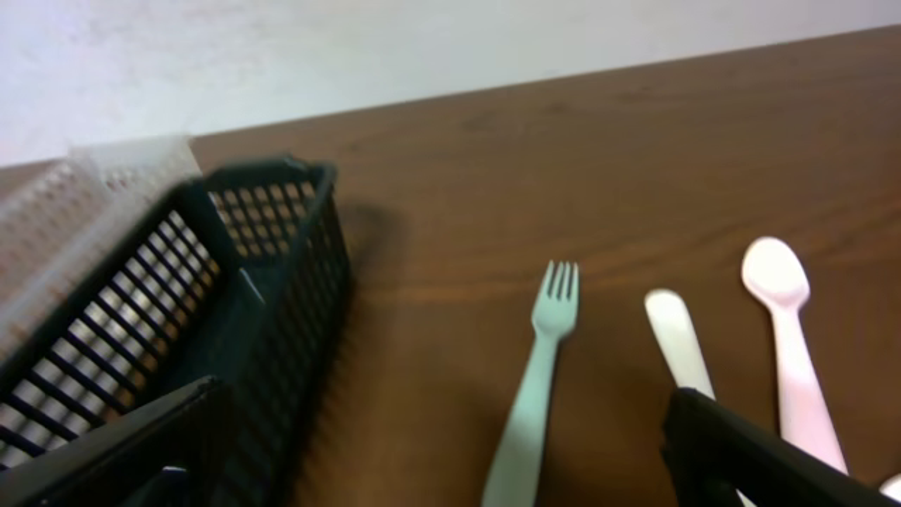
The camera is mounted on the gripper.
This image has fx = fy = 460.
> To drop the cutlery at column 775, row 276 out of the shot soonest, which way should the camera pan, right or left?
left
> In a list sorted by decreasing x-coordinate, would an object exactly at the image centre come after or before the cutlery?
after
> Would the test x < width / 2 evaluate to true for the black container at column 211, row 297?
yes
